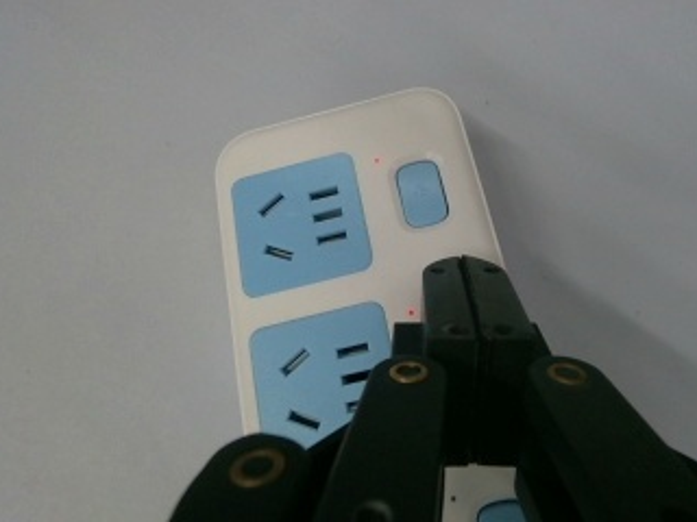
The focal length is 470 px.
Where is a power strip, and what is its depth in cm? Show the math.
Pixel: (349, 190)
Opposite edges: (229, 301), (492, 232)
Size in pixels = sqrt((492 - 229)^2 + (301 - 232)^2) = 272 px
True size: about 6.8 cm
Depth = focal length * true size / size in pixels = 470 * 6.8 / 272 = 11.8 cm
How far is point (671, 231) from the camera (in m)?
0.141
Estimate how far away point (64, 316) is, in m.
0.154
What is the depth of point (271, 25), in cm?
17.3
